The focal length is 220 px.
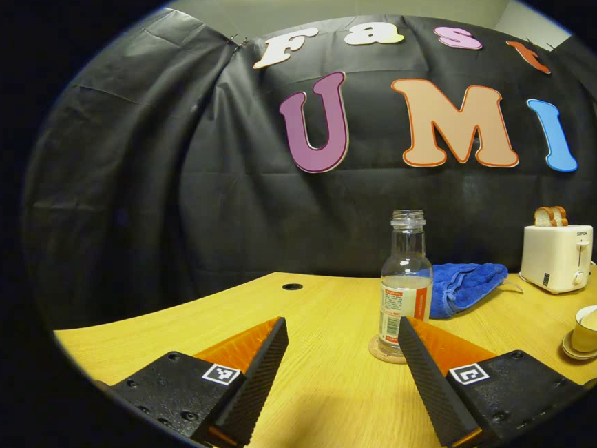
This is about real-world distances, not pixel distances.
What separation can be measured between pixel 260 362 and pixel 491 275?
474mm

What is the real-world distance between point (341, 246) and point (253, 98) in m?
0.657

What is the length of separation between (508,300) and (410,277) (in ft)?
0.950

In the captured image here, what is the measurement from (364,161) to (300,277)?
0.401m

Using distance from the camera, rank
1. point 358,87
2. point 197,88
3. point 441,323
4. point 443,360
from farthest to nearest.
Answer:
point 197,88 → point 358,87 → point 441,323 → point 443,360

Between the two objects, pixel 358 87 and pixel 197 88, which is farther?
pixel 197 88

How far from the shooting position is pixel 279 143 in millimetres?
638

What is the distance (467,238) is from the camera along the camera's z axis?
0.428 m

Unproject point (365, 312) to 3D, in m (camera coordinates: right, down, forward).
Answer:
(0.114, 0.180, 0.349)

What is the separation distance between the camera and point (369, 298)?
414 mm

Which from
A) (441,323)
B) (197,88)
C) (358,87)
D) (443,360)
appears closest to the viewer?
(443,360)

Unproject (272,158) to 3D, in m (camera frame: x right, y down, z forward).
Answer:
(-0.086, -0.226, 0.646)

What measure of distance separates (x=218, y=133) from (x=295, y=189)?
394 mm

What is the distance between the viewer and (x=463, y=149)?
401 mm

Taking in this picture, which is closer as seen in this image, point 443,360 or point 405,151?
point 443,360

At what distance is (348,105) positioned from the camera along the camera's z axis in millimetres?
517

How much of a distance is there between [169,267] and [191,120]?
2.032ft

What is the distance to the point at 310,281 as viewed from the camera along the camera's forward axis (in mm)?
571

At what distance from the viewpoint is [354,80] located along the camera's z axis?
50.3 cm

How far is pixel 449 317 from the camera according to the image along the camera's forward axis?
0.845ft

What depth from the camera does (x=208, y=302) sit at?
0.433 m

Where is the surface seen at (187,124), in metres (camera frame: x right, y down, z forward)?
(-0.449, -0.422, 0.694)

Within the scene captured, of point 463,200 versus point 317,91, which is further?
point 317,91
